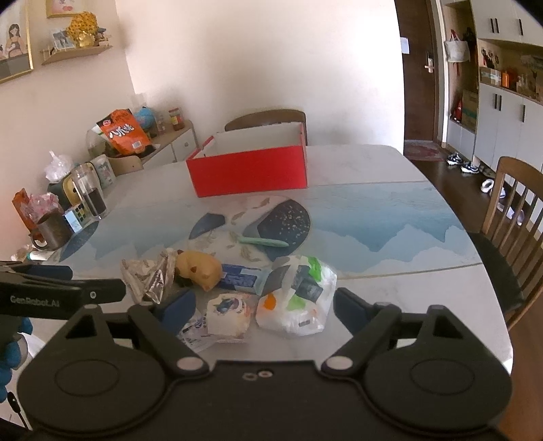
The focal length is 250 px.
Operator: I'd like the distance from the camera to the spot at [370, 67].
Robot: About 107.3 centimetres
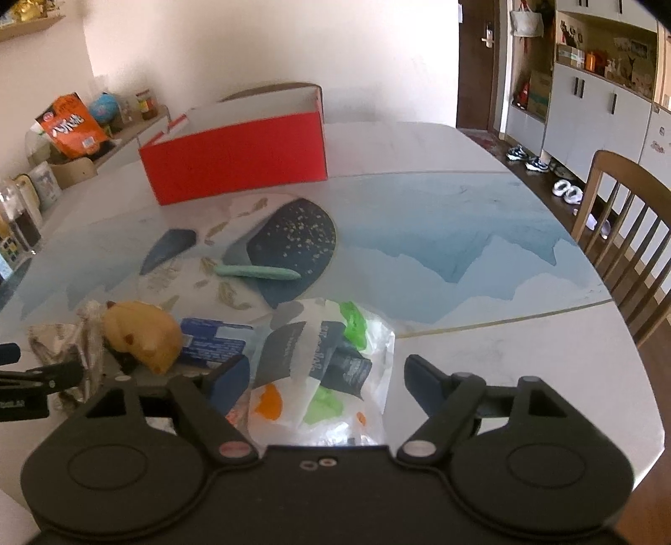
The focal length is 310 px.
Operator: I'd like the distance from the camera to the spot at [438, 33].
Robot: About 90.0 centimetres
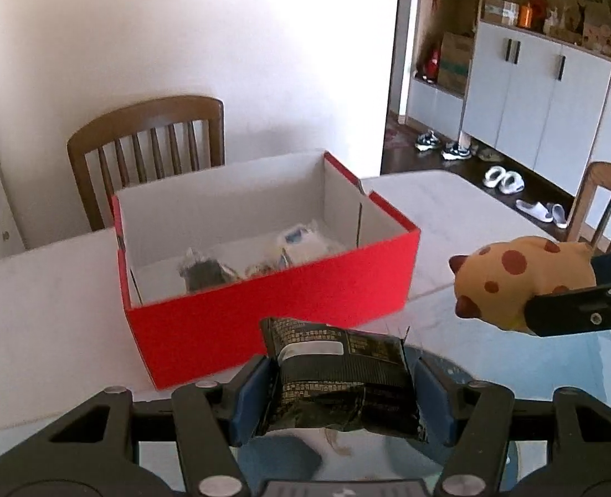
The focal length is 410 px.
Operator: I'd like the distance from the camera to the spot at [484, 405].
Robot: About 8.3 centimetres
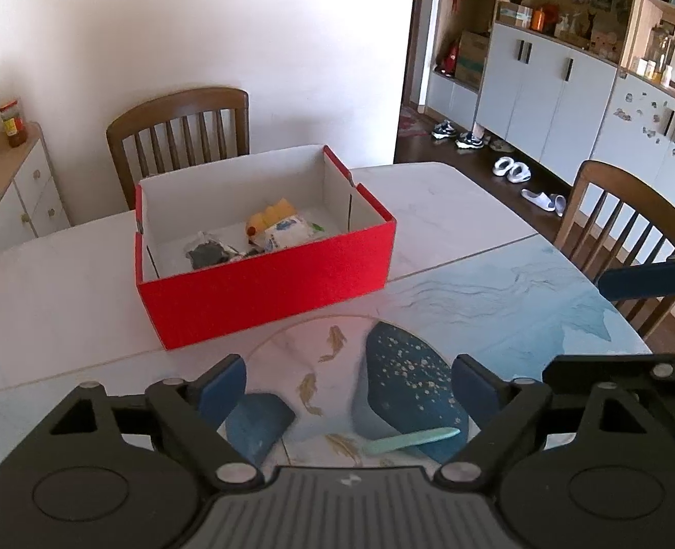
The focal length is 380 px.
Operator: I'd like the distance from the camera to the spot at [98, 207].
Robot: About 112.5 centimetres
